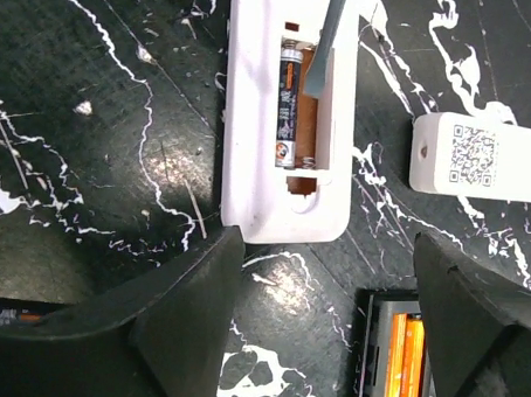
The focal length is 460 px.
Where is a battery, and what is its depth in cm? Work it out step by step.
Pixel: (291, 57)
Edge pixels: (283, 167), (292, 43)
Span in the image = sqrt((292 - 283)**2 + (167 - 43)**2) = 124 px
Real span ~ 4.5 cm
Distance = focal length * real span / span in the image = 460 * 4.5 / 124 = 16.7 cm
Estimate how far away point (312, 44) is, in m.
0.164
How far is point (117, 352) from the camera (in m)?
0.062
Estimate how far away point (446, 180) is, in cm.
19.5
